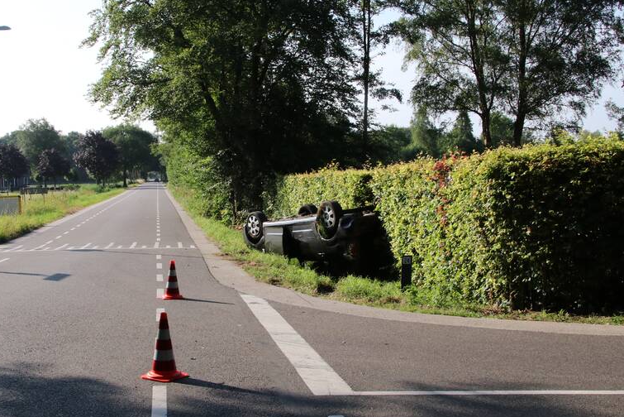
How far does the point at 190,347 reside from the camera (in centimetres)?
738

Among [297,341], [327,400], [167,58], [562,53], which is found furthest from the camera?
[562,53]

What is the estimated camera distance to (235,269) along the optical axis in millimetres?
15660

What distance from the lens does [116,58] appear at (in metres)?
30.2

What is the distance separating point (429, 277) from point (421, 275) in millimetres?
342

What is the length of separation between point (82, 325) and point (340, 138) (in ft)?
78.7

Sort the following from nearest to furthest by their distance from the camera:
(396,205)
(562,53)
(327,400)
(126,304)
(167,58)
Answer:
(327,400) < (126,304) < (396,205) < (167,58) < (562,53)

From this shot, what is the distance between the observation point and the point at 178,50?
29.0 meters

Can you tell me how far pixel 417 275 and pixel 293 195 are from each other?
35.1 ft

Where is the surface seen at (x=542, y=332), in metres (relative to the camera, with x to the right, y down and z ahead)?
(2.87, 1.54, 8.15)

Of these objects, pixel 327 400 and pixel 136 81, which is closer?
pixel 327 400

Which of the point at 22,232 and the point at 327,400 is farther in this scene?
the point at 22,232

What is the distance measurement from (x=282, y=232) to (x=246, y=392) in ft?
33.1

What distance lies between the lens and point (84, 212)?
46987mm

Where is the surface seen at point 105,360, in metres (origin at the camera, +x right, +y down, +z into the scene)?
(-2.18, 1.60, 6.76)

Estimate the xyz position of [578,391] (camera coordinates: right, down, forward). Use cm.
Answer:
(232, 159, 570)

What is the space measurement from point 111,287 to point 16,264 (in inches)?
245

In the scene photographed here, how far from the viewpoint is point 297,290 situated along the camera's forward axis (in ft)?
39.9

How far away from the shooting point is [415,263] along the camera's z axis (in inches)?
469

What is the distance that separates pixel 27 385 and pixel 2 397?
358 millimetres

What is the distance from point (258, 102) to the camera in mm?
29912

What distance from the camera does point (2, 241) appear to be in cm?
2574

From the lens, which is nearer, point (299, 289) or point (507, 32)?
point (299, 289)
